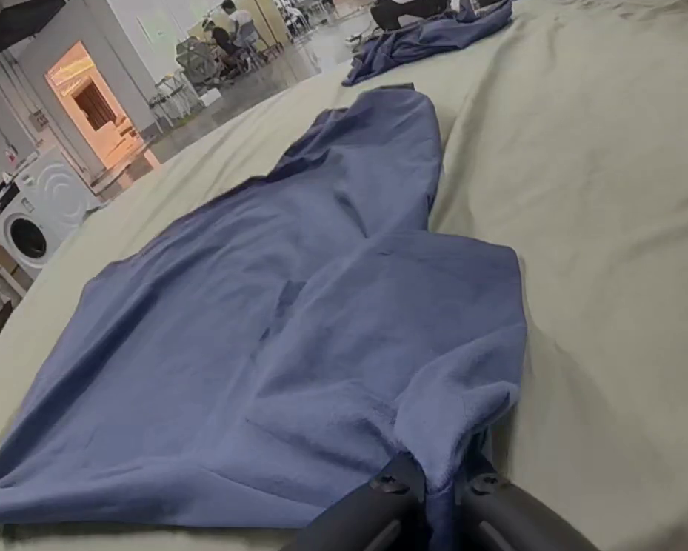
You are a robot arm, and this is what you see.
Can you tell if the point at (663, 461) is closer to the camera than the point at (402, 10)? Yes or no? yes
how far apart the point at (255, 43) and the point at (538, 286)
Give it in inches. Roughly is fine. 289 in
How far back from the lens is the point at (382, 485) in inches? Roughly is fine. 4 in
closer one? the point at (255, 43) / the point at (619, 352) the point at (619, 352)
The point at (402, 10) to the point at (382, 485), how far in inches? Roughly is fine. 166 in
